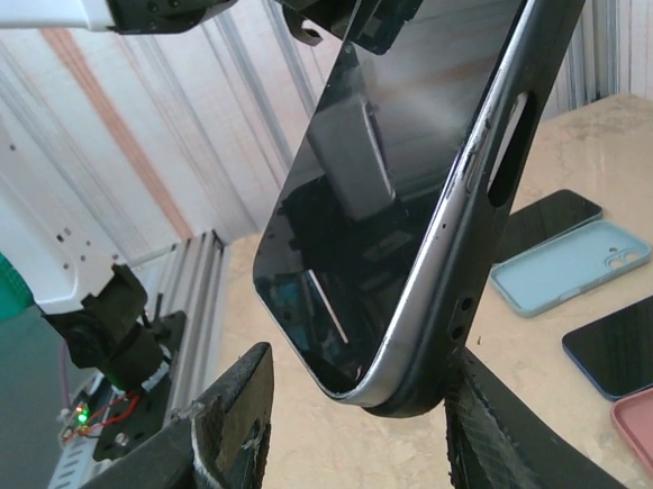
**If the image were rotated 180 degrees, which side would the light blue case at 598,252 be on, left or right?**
Left

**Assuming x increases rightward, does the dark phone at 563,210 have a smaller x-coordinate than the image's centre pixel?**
No

